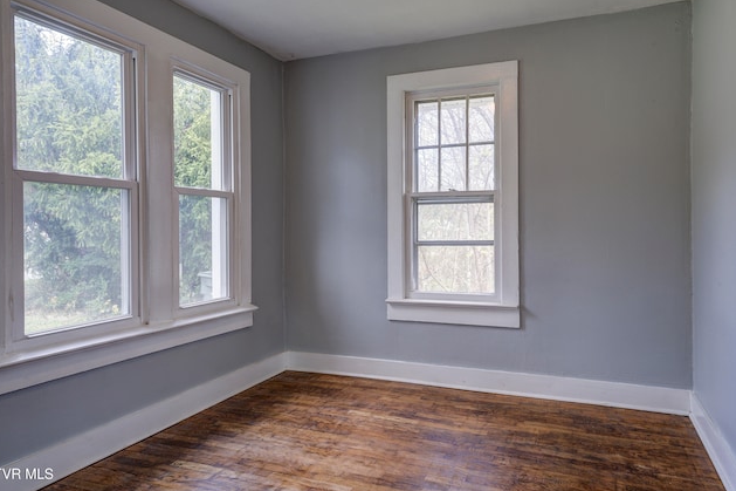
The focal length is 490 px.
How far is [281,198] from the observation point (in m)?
4.19

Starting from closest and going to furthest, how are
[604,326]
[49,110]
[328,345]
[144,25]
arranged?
1. [49,110]
2. [144,25]
3. [604,326]
4. [328,345]

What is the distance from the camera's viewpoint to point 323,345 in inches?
162

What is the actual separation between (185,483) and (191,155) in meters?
1.95

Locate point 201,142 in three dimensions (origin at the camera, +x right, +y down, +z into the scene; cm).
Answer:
(-112, -69, 332)

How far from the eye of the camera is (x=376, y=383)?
380cm

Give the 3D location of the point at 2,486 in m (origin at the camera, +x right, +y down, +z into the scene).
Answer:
(-1.56, 1.03, 2.11)

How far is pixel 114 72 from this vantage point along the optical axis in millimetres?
2694

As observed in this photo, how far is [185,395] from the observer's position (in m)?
3.11

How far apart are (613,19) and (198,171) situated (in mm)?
2932

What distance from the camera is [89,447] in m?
2.48

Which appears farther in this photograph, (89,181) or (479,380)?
(479,380)

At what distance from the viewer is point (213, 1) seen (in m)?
3.06

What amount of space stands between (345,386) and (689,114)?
2.97 meters

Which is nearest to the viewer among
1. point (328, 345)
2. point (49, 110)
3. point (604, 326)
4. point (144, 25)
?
point (49, 110)

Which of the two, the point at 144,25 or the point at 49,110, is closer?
the point at 49,110

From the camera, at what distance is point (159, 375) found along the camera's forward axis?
2941mm

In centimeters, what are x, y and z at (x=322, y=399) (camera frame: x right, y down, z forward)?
(-32, 107, 345)

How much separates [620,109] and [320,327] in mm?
2749

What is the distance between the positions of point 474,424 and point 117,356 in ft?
6.81

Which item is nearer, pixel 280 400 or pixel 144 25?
pixel 144 25

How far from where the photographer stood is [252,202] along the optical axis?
3.79 meters

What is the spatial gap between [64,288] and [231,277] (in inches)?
48.6
